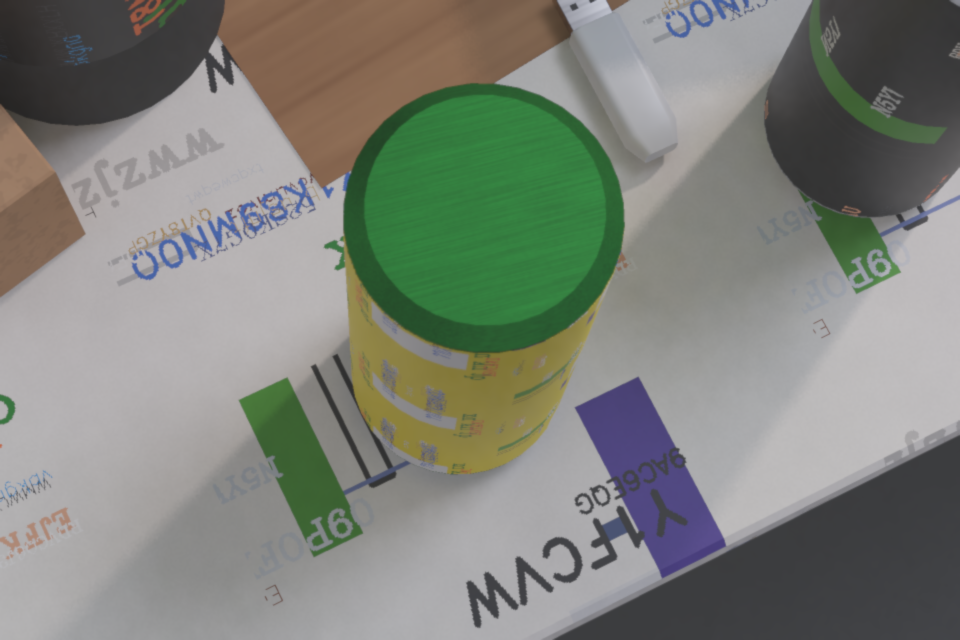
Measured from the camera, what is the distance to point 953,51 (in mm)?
400

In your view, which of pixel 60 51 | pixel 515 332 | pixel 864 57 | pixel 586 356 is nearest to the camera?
pixel 515 332

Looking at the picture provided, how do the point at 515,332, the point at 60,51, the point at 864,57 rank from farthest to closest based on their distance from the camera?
1. the point at 60,51
2. the point at 864,57
3. the point at 515,332

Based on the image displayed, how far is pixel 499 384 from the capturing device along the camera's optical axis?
38.6 cm

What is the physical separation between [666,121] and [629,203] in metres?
0.02

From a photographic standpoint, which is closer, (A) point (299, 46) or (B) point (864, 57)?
(B) point (864, 57)

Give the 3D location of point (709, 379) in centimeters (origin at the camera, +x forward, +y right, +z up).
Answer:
(49.4, 5.8, -1.5)

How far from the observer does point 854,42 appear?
1.395 feet

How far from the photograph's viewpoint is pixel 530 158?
36.5cm

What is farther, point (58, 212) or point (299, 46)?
point (299, 46)

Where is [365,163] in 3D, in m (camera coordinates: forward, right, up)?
(0.365, -0.021, 0.029)

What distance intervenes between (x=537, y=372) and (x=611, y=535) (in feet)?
0.35

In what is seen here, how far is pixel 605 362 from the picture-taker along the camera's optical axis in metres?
0.49

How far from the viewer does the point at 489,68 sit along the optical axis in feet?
1.68

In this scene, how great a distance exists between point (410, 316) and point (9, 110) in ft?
0.62

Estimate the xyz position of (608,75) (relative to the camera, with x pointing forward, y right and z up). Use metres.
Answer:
(0.503, 0.033, 0.063)

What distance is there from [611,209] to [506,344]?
0.03 meters

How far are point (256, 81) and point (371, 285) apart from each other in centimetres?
16.3

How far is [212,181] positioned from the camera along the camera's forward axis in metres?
0.50

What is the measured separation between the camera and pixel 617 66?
0.50m

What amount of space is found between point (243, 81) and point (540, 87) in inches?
3.06

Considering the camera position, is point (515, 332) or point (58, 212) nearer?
point (515, 332)

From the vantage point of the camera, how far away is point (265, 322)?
0.49 meters
